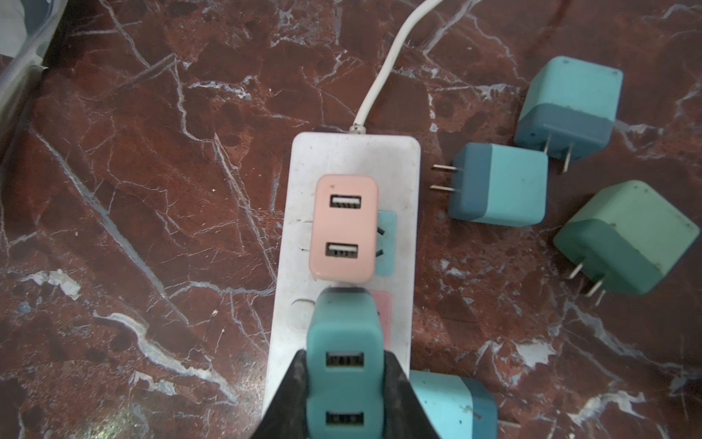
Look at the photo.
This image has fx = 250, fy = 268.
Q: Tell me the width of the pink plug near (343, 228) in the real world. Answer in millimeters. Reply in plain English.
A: Close to 25 mm.
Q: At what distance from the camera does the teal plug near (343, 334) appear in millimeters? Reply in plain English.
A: Somewhere near 82 mm.
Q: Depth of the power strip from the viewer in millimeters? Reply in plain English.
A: Somewhere near 145 mm.
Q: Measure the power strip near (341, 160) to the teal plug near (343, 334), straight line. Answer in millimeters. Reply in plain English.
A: Just about 93 mm.
